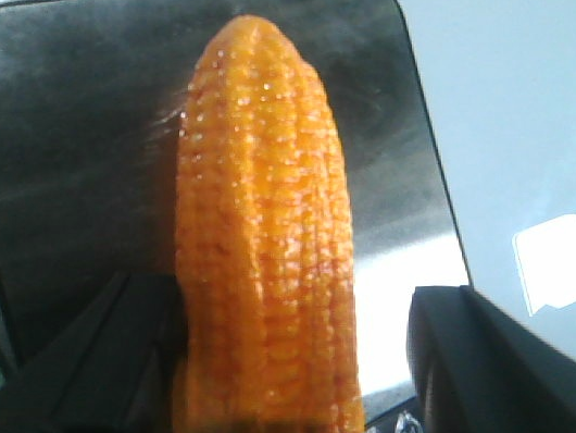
Of pixel (211, 392) and pixel (497, 430), which one is farther from the camera?
Answer: Pixel (211, 392)
What is the depth value of pixel (203, 428)? No need to be exact.
Answer: 4 in
In this picture, how far from the camera is pixel (109, 24)? No need to be exact.
Answer: 6 in
What's the z-distance of pixel (310, 108) from the camera? No need to be exact.
Answer: 5 in
Please tell me the depth of pixel (442, 198) as seen from the camera. No need to be exact.
Answer: 7 in
Would you say pixel (361, 194) sits under 4.4 in away from the camera?
Answer: Nope
